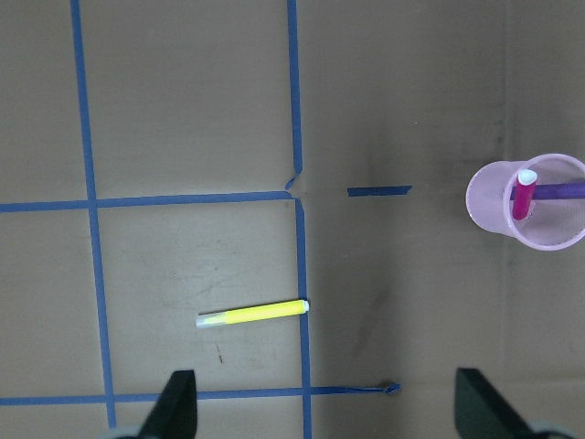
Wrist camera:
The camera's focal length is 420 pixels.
Prompt: How far laterally do the gripper fingers have to travel to be aligned with the pink pen located at (526, 176)?
Response: Right by 19.2 cm

Prompt: Please tell me how far I should go up or down in the gripper's own frame to center on the pink pen located at (526, 176).
Response: Up by 7.5 cm

Prompt: If the end effector travels 10 cm straight along where it's pointed, does it stop short of the pink pen located at (526, 176)?
Response: Yes

